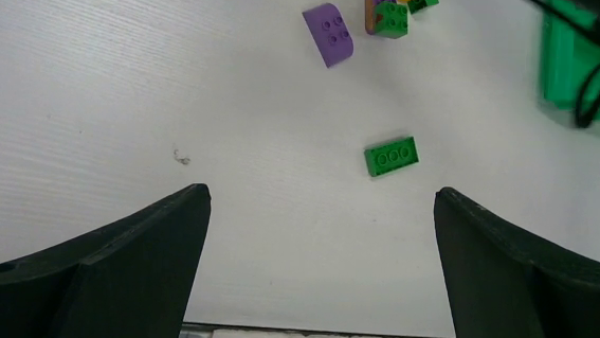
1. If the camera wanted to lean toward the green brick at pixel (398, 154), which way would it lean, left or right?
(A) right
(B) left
A
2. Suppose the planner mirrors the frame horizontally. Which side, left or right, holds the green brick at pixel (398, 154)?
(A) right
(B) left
B
